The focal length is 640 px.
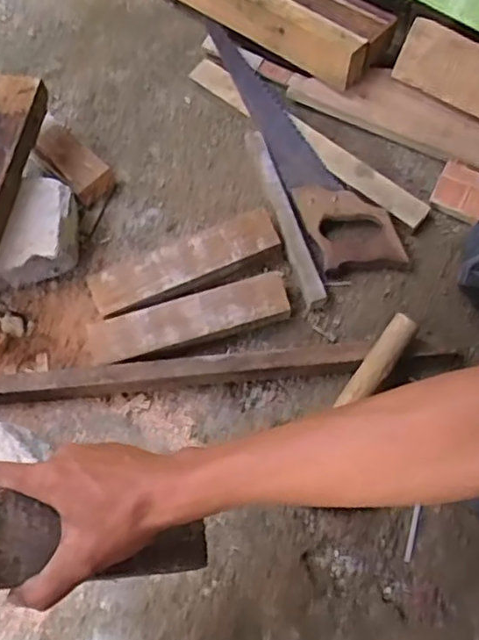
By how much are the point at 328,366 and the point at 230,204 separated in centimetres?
25.3

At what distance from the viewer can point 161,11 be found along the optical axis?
0.924 metres

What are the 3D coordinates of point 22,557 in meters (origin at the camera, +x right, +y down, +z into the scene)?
(-0.138, 0.151, 0.411)

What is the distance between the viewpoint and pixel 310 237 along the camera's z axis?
770mm

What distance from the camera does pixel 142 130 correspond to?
0.863 metres

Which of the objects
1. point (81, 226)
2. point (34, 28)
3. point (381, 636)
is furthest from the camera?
point (34, 28)

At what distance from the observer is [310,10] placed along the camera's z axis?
81.8 centimetres

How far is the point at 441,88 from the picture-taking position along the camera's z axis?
2.675 ft

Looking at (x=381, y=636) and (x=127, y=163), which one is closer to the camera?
(x=381, y=636)

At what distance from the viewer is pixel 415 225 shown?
77.3 cm

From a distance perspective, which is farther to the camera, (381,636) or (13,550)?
(381,636)

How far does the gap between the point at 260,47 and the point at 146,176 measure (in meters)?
0.229

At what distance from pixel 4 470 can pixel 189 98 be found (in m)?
0.584

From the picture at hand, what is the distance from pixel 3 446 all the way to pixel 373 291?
0.438 m

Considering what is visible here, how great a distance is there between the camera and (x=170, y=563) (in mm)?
460

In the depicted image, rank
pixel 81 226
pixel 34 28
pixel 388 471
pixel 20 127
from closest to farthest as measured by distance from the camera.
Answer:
pixel 388 471 < pixel 20 127 < pixel 81 226 < pixel 34 28

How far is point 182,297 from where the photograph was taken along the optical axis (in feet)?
2.411

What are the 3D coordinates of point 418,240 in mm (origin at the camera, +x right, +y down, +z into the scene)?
(220, -97, 779)

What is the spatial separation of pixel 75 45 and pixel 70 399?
0.503 metres

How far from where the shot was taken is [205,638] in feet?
2.044

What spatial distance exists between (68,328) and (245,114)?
0.350 metres

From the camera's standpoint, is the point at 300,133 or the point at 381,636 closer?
the point at 381,636

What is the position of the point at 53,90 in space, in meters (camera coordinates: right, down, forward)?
(-0.247, -0.304, 0.874)
